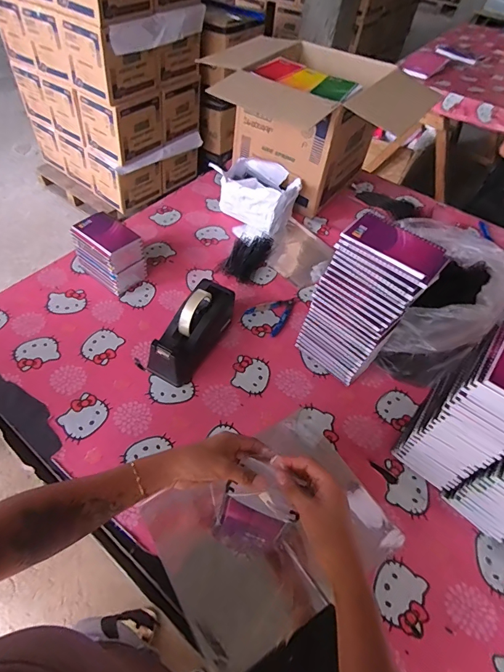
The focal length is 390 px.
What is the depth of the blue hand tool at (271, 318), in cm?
85.5
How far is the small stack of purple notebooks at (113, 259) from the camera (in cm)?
86.4
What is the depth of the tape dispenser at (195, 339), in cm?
74.7
